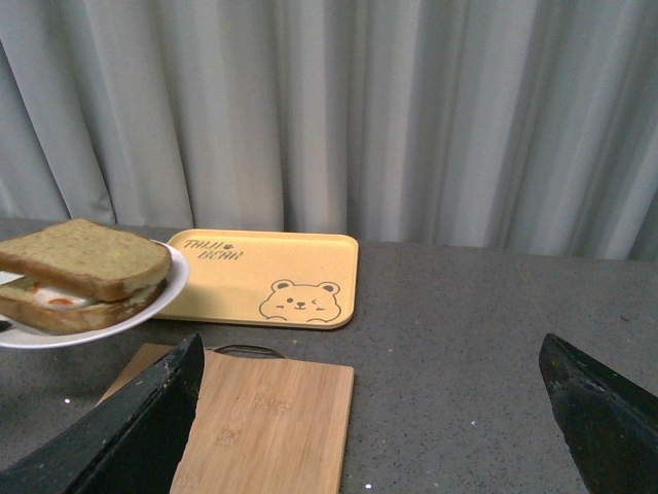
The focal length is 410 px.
How far does the spot at (25, 339) lie from the point of view of this shot? Measure in metres.
~0.353 m
From the camera, how far is the spot at (579, 428)? Measure in metres.
~0.086 m
Locate the plate and estimate the distance from the camera (metres).
(170, 293), 0.411 m
